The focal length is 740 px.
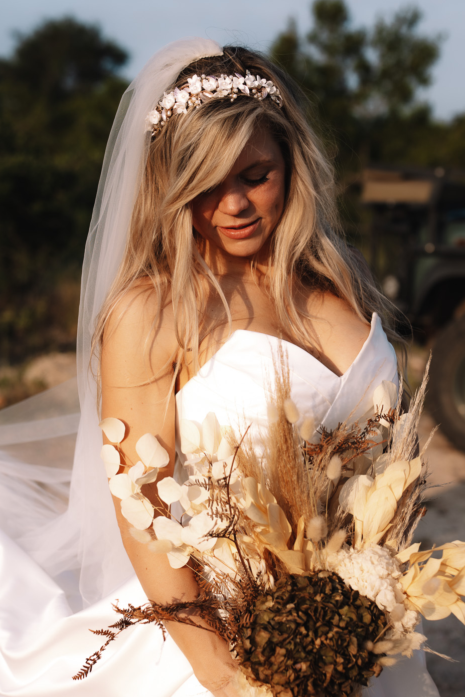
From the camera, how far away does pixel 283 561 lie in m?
1.31

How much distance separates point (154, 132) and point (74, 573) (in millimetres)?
1250

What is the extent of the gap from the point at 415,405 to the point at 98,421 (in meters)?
0.95

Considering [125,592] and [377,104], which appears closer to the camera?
[125,592]

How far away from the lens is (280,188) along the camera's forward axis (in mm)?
1964

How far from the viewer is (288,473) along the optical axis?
129 cm

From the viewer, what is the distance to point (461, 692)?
332 cm

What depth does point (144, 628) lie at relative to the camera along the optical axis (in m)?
1.71

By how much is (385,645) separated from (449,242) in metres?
5.58

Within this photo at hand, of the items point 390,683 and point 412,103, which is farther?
point 412,103

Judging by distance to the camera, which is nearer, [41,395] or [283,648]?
[283,648]

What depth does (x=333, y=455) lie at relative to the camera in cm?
134

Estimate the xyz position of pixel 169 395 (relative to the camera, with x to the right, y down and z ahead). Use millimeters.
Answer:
(-141, 107, 1673)

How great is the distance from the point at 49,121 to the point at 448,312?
56.7 ft

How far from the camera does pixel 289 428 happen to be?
4.29ft

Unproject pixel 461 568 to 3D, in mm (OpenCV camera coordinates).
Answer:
(412, 396, 1296)

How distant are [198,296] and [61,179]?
28.8ft

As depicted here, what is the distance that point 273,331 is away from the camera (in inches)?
74.1

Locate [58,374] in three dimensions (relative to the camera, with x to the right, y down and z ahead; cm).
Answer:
(-186, 28, 796)

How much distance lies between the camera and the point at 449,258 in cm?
620

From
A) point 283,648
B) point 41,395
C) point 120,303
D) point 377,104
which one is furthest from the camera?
point 377,104

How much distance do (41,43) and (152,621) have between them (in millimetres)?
38344

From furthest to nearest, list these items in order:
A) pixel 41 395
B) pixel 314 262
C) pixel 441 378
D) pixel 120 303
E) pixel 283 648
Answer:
pixel 441 378
pixel 41 395
pixel 314 262
pixel 120 303
pixel 283 648
